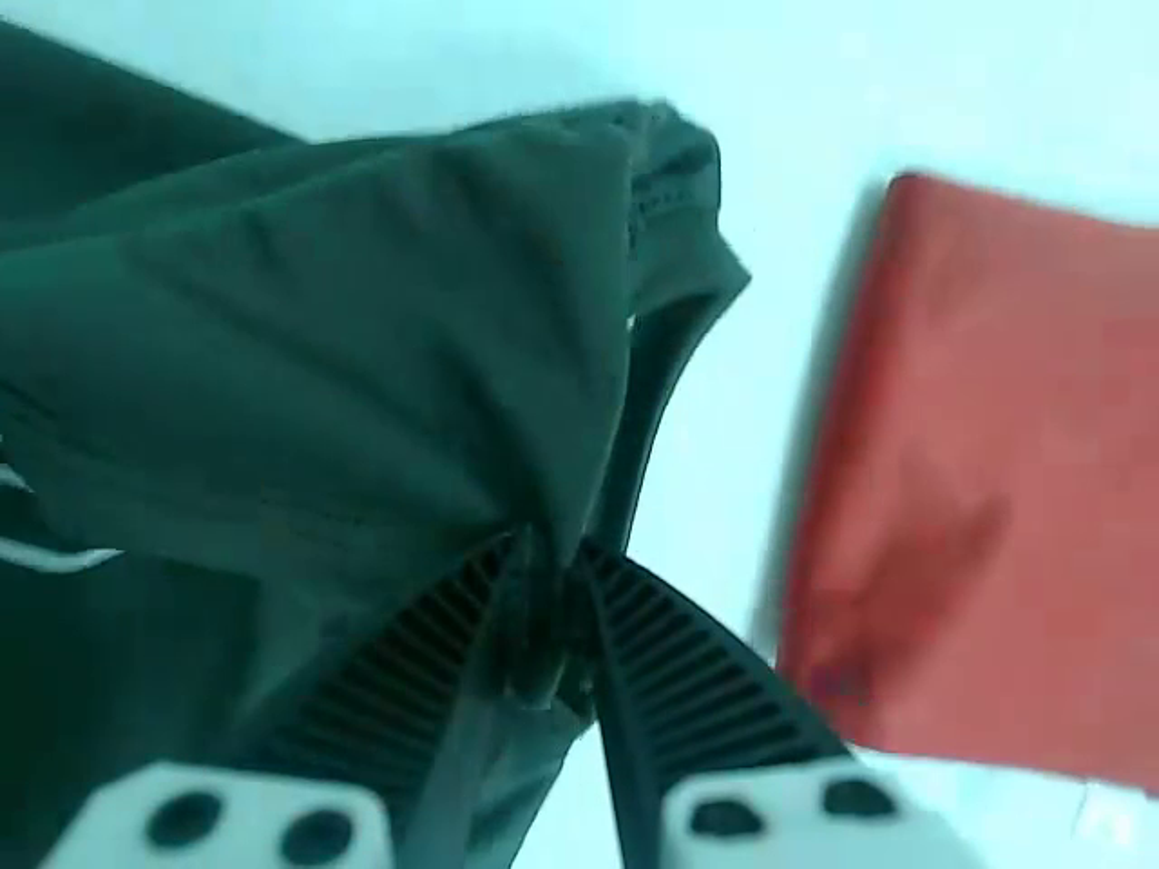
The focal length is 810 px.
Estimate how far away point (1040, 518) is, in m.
0.191
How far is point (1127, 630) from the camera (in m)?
0.200
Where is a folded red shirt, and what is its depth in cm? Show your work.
Location: (978, 469)
Edge pixels: (952, 757), (1040, 205)
Span in pixels = √((1040 − 952)² + (757 − 205)²) = 559 px
Real span ≈ 13.1 cm
Depth = focal length × real span ÷ span in pixels = 810 × 13.1 ÷ 559 = 19.0 cm
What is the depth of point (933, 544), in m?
0.192
